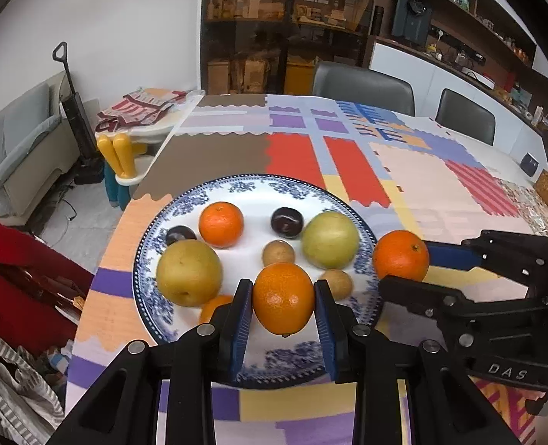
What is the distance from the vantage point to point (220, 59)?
3.387ft

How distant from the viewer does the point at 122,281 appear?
170mm

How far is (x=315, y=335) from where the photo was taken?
151mm

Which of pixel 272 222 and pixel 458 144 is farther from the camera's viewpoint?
pixel 458 144

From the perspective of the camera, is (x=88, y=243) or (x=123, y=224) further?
(x=88, y=243)

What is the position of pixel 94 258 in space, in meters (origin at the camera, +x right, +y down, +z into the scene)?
(-0.956, 0.185, 0.979)

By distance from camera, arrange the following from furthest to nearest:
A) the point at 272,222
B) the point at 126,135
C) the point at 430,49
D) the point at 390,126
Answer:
the point at 430,49 > the point at 126,135 > the point at 390,126 > the point at 272,222

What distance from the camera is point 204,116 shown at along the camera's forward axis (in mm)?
427

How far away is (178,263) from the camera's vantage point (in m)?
0.138

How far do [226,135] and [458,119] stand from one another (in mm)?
971

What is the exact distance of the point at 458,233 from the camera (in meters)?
0.246

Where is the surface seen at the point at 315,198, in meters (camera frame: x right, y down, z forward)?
(0.045, -0.026, 0.251)

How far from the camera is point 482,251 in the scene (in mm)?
114

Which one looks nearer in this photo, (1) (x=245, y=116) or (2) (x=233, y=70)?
(1) (x=245, y=116)

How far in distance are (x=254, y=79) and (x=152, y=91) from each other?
2.178ft

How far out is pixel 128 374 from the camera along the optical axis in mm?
51

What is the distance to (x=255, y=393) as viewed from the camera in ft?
0.418

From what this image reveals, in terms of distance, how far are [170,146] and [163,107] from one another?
3.139 feet

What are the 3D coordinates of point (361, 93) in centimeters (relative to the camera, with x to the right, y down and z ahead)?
(26.0, -39.0, 59.9)

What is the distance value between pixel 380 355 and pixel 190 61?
5.328ft

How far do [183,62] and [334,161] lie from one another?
1403 mm

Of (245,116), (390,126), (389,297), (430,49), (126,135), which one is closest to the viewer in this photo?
(389,297)

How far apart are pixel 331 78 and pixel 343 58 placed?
79.1 centimetres
